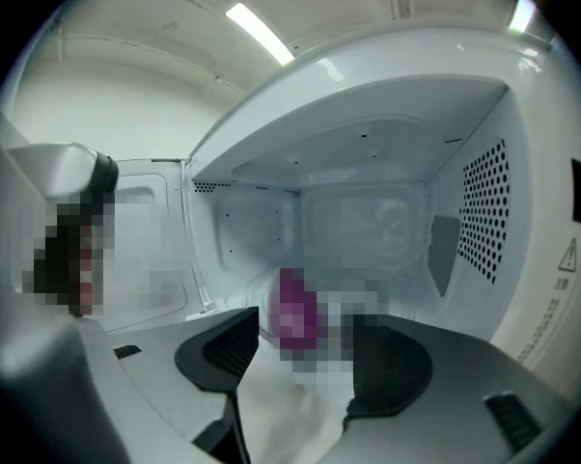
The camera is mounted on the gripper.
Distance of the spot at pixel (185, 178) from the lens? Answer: around 178 mm
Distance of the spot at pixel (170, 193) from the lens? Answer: around 165 mm
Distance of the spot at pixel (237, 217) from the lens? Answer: around 271 mm
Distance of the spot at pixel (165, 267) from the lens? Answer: around 174 mm
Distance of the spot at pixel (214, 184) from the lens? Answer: around 220 mm
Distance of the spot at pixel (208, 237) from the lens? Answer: around 222 mm
